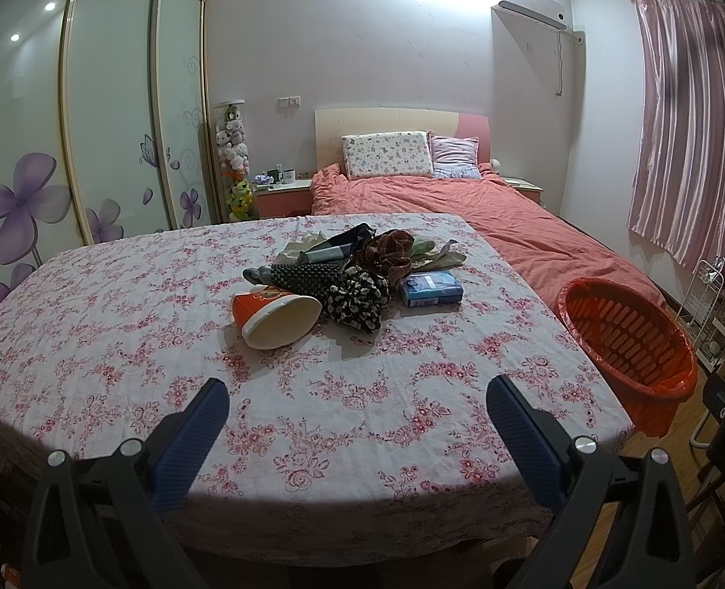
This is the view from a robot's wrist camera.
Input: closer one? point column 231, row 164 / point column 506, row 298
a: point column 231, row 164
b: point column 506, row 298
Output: b
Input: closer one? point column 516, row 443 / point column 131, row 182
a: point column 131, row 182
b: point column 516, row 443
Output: b
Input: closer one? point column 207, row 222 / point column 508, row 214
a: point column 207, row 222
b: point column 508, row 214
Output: b
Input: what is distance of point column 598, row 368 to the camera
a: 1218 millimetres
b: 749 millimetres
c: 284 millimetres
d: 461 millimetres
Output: c
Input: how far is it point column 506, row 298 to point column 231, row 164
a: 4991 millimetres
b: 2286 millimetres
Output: b
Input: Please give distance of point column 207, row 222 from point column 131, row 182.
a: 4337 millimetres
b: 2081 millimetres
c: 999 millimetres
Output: c
